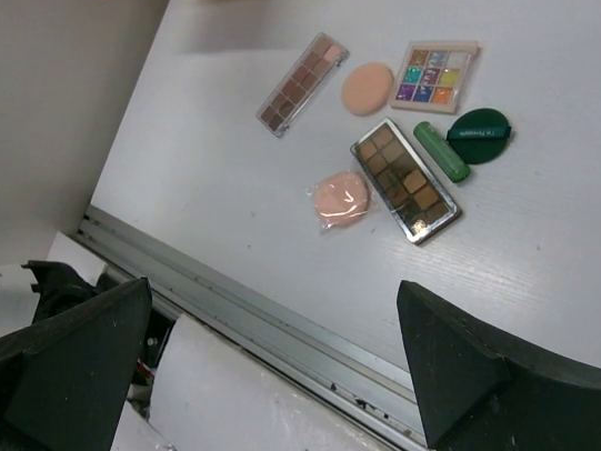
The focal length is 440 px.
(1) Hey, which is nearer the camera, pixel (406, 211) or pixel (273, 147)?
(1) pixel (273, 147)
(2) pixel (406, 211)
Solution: 2
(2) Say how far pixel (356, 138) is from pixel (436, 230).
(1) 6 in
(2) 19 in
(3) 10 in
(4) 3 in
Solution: 1
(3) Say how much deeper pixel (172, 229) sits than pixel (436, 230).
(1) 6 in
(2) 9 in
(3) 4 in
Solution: 2
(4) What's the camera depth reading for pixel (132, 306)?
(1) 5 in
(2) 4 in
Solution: 1
